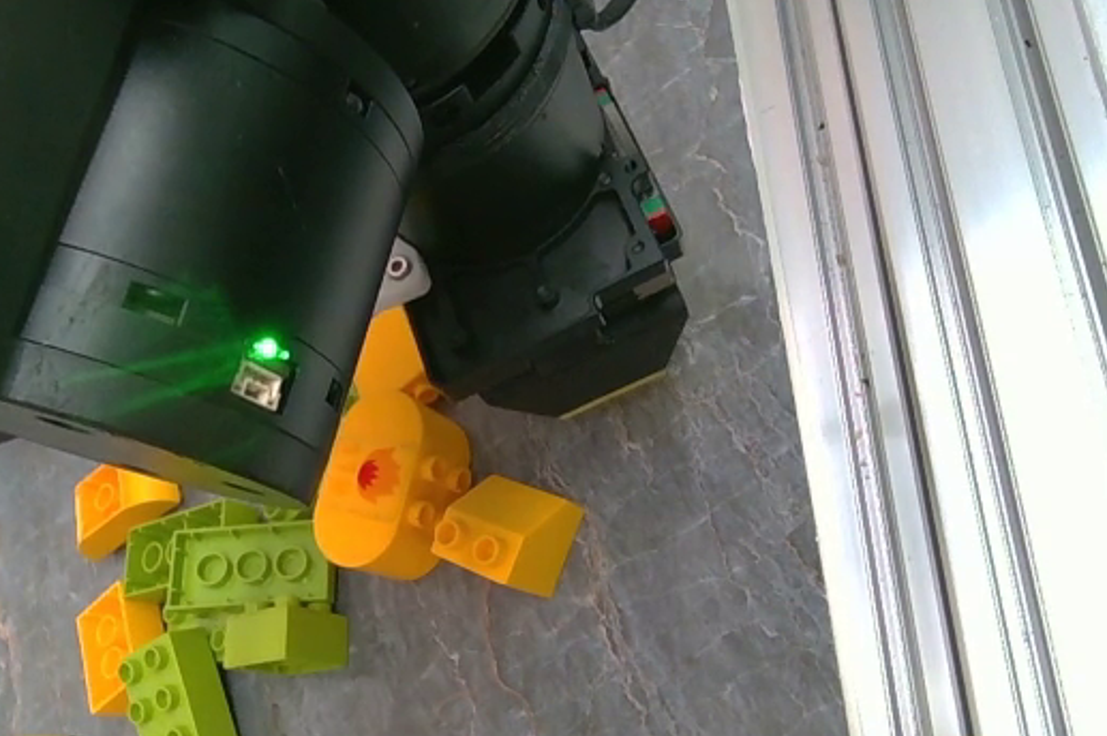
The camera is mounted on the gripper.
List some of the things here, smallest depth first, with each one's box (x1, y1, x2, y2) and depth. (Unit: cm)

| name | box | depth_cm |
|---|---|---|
| orange toy brick | [433, 477, 585, 597] | 25.7 |
| orange toy brick | [315, 392, 471, 580] | 28.4 |
| green toy brick | [214, 599, 349, 676] | 29.3 |
| green toy brick | [165, 522, 336, 625] | 32.8 |
| orange toy brick | [77, 582, 165, 715] | 36.3 |
| green toy brick | [124, 501, 261, 603] | 36.4 |

